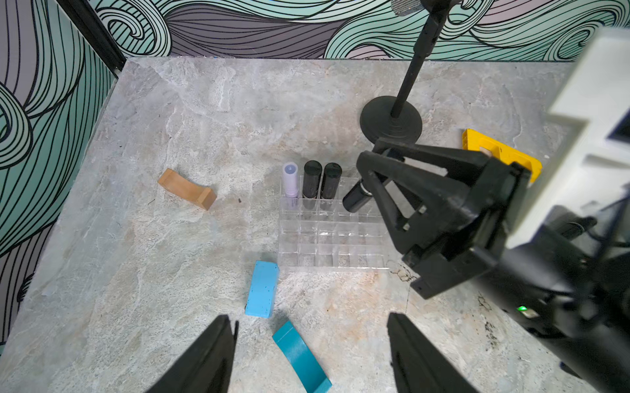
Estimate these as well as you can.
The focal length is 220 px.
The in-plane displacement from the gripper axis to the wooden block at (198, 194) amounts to 163 mm left and 49 mm down.
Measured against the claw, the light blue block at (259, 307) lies left.
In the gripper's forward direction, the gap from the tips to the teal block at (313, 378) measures 68 mm.
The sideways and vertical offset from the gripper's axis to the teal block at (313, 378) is 3 mm right and 179 mm down.
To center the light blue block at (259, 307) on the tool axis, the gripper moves 58 mm left and 126 mm down.
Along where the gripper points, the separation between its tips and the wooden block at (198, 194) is 226 mm.
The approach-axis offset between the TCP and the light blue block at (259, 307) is 109 mm.
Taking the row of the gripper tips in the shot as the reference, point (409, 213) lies above it.
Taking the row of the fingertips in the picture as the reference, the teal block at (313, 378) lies below it.
